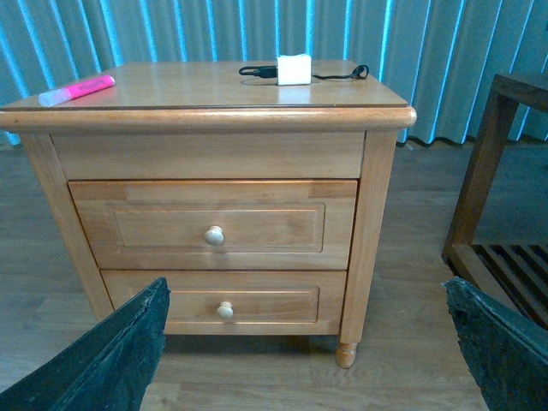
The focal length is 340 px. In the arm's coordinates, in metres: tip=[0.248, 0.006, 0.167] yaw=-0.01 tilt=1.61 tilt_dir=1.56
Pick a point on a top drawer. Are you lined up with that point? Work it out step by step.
Top drawer: pixel (214, 225)
Going straight down, the gripper lands: below the picture
Offset right in the picture ≈ -0.095 m
Offset up in the picture ≈ 0.315 m
Picture right, in the arm's axes = (cos(yaw), sin(yaw)) = (cos(-0.01), sin(-0.01)) = (1.000, -0.010)
Picture up, in the arm's axes = (-sin(yaw), cos(yaw)) = (0.010, 1.000)
Move = offset right × picture right + offset up × picture up = -0.095 × (1.000, -0.010) + 0.315 × (0.010, 1.000) = (-0.092, 0.316) m
Target = tip + move = (0.248, 0.006) + (-0.092, 0.316) = (0.156, 0.322) m
Length of the move = √((-0.092)² + 0.316²) = 0.329 m
Lined up (within 0.02 m)? 0.329 ≥ 0.02, so no
